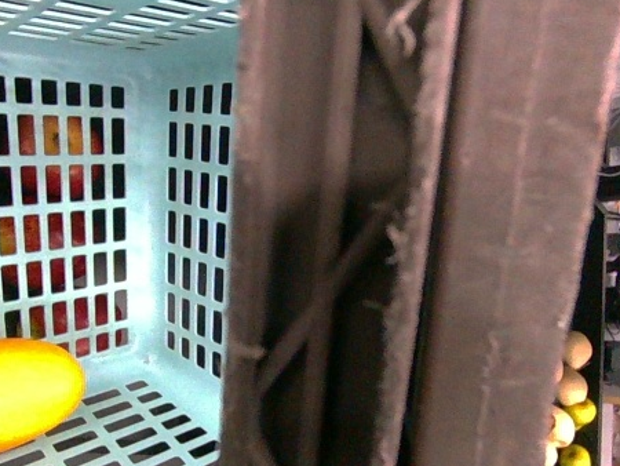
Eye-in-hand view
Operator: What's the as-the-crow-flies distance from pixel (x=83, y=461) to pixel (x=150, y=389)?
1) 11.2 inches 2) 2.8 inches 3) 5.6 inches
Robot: 2) 2.8 inches
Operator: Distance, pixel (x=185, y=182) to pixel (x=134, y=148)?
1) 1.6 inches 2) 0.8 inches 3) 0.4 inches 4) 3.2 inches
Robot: 1) 1.6 inches
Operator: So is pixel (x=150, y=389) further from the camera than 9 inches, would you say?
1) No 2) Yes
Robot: 2) Yes
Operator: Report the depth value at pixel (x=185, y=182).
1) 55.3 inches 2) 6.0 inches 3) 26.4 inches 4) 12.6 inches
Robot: 4) 12.6 inches
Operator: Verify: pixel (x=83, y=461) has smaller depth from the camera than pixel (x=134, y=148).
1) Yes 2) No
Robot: 1) Yes
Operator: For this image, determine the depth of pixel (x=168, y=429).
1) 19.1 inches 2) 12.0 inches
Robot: 2) 12.0 inches
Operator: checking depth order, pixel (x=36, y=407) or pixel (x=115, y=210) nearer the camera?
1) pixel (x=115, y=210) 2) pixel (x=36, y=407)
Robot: 2) pixel (x=36, y=407)
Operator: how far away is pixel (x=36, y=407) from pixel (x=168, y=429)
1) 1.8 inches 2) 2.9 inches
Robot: 2) 2.9 inches
